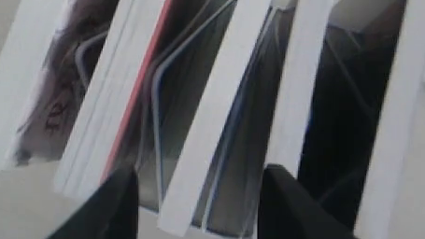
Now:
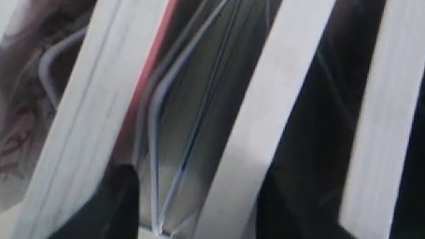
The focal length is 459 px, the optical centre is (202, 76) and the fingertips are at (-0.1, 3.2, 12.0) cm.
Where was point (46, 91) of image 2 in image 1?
[79, 74]
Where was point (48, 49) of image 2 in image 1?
[81, 43]
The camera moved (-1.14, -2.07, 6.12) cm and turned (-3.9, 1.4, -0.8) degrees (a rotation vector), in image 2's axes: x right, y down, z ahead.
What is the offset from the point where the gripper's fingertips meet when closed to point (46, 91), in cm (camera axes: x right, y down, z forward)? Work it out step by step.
Same point in image 1: (79, 74)
Lens distortion: small
With the camera's turn undone = (79, 74) rotated by (3.9, -1.4, 0.8) degrees = (67, 41)
Shift in y = 41 - 91 = -50 px
Pixels from centre = 41 - 76 = -35 px
Depth = (focal length · move down - pixels from centre · move ahead) / shift = (459 · (-2.07) - (-35) · 6.12) / (-50) = (-950.13 - (-214.2)) / (-50) = -735.93 / (-50) = 14.7 cm
Right of the camera = (x - centre x) · depth / focal length = (46 - 202) · 14.7 / 459 = -5.0 cm
Down from the camera = (y - centre y) · depth / focal length = (91 - 76) · 14.7 / 459 = 0.5 cm
From the fingertips = (right, down, depth) - fingertips = (-5.0, 0.5, 14.7) - (-0.1, 3.2, 12.0) = (-4.9, -2.7, 2.7) cm
Would the fingertips close on that exact spot? no
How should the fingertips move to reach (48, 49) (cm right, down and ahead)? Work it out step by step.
Same point in image 1: (81, 43)
Lens distortion: small
With the camera's turn undone = (81, 43) rotated by (3.9, -1.4, 0.8) degrees = (69, 9)
Shift in y = 9 - 49 = -40 px
Pixels from centre = 9 - 76 = -67 px
Depth = (focal length · move down - pixels from centre · move ahead) / shift = (459 · (-2.07) - (-67) · 6.12) / (-40) = (-950.13 - (-410.04)) / (-40) = -540.09 / (-40) = 13.5 cm
Right of the camera = (x - centre x) · depth / focal length = (48 - 202) · 13.5 / 459 = -4.5 cm
Down from the camera = (y - centre y) · depth / focal length = (49 - 76) · 13.5 / 459 = -0.8 cm
From the fingertips = (right, down, depth) - fingertips = (-4.5, -0.8, 13.5) - (-0.1, 3.2, 12.0) = (-4.4, -4.0, 1.5) cm
Would the fingertips close on that exact spot? no
